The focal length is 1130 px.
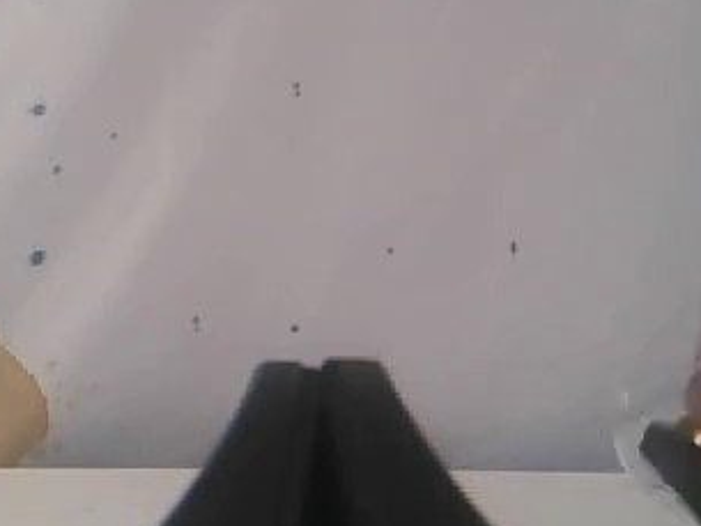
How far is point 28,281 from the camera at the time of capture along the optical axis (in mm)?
771

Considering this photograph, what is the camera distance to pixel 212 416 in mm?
853

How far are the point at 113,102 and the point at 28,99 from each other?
55 millimetres

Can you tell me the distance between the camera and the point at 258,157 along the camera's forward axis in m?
0.781

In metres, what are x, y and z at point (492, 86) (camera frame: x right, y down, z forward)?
(0.102, -0.127, 0.806)

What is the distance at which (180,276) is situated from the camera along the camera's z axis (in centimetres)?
80.1

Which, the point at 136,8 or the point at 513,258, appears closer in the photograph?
the point at 136,8

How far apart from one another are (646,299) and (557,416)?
118 millimetres

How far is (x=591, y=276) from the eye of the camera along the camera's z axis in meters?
0.893

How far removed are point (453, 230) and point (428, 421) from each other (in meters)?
0.159

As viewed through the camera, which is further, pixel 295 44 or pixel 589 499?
pixel 589 499

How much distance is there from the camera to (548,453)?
95.0 cm

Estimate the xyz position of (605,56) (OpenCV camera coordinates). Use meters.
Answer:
(0.185, -0.150, 0.820)

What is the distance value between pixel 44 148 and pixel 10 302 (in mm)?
112

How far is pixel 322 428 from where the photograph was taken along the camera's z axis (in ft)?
0.331

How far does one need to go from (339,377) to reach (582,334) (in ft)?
2.695

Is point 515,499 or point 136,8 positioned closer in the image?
point 136,8

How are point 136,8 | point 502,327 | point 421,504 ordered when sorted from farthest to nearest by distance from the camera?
point 502,327, point 136,8, point 421,504

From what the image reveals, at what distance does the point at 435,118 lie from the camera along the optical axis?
2.641 ft

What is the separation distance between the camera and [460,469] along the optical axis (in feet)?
3.018

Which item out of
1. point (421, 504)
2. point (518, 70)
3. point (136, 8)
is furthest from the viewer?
point (518, 70)

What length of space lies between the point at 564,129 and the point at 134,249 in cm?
32.4

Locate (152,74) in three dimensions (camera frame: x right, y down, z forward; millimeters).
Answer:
(-131, -124, 738)
